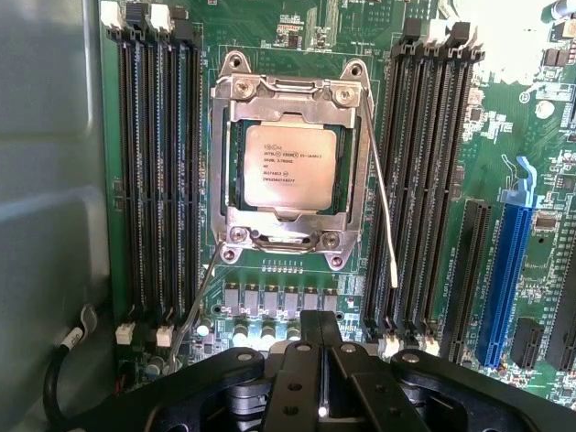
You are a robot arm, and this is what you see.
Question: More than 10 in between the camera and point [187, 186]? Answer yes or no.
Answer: no

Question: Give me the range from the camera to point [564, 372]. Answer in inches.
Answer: approximately 8.0 in

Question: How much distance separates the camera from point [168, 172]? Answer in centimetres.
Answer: approximately 17.5 cm

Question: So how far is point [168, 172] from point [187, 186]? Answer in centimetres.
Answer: approximately 1.1 cm

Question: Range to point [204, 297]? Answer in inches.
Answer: approximately 7.6 in

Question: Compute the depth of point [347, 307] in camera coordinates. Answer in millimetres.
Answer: approximately 194 mm

